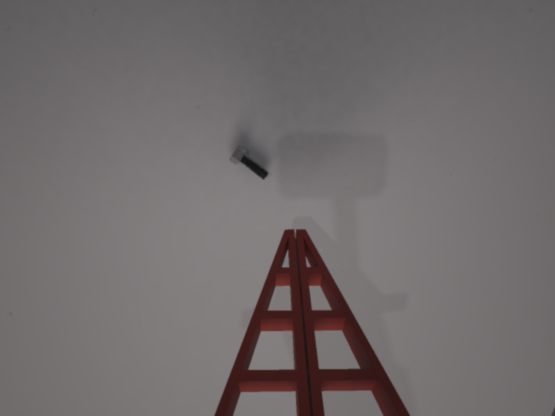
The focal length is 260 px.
Please report the distance between the fingertips and the bolt near [247, 162]. [inches] 2
How far is the fingertip position from the surface at [496, 206]? [inches] 7
What's the distance between the gripper's fingertips and the surface at [523, 153]? [inches] 8
In this picture, the surface at [547, 311] is left of the gripper or right? right
